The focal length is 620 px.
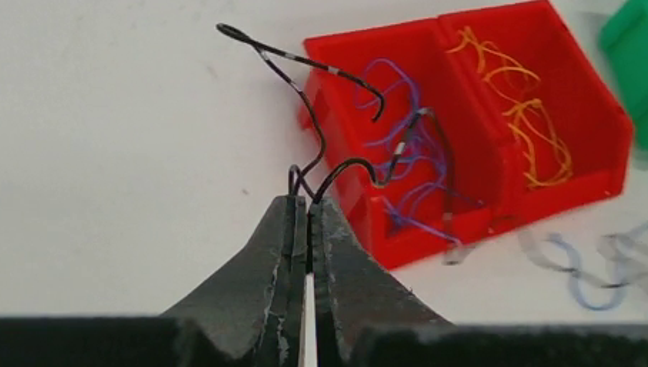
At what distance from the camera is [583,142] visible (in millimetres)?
534

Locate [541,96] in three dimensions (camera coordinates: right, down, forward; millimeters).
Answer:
(199, -80, 564)

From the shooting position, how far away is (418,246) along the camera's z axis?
0.464 meters

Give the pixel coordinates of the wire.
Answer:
(304, 93)

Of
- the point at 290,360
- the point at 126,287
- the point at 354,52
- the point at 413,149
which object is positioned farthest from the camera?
the point at 413,149

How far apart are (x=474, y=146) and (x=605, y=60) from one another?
25.7 centimetres

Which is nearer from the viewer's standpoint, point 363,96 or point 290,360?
point 290,360

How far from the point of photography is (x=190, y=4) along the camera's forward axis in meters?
0.571

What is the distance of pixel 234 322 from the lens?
0.076 meters

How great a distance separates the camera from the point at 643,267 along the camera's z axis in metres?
0.538

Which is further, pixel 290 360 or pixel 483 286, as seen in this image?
pixel 483 286

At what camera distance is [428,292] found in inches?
19.36

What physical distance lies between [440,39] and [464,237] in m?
0.162

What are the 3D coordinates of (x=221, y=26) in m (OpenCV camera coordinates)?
(-0.096, -0.145, 0.560)

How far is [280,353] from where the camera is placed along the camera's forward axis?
64 mm

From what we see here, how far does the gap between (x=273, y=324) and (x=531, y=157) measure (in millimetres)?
522

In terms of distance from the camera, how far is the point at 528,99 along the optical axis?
0.572 meters

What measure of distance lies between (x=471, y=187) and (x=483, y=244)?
0.052 metres
